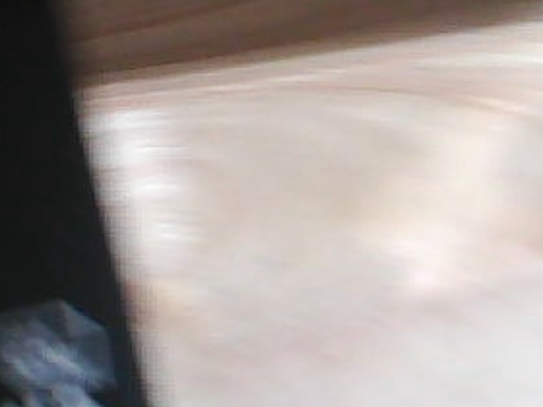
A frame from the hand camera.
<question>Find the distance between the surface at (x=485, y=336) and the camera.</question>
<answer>~9.5 inches</answer>
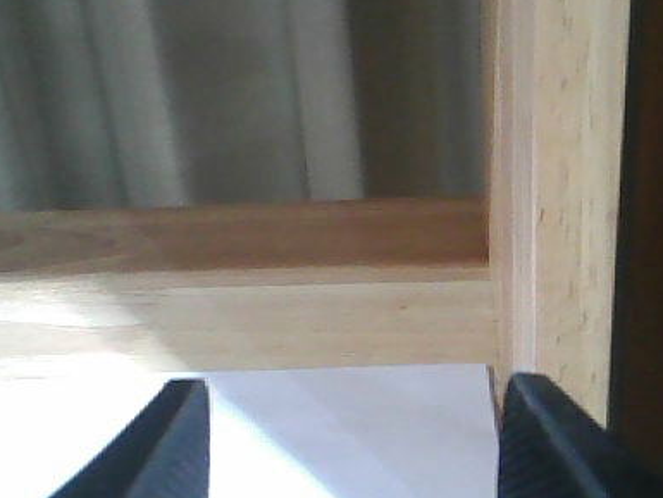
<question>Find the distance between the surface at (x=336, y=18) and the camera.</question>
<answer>~23.5 inches</answer>
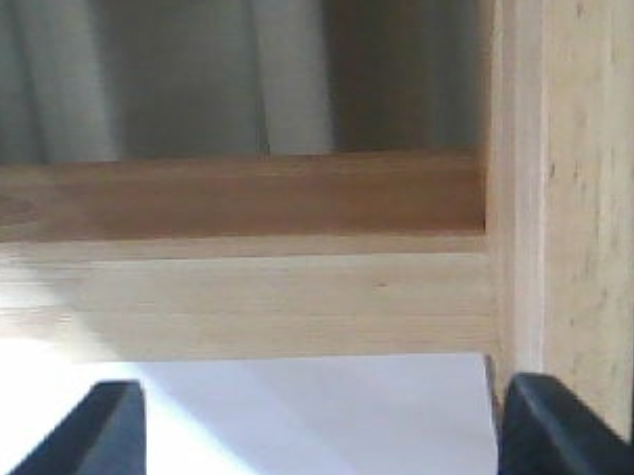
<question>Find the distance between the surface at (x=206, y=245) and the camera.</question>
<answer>~14.1 inches</answer>
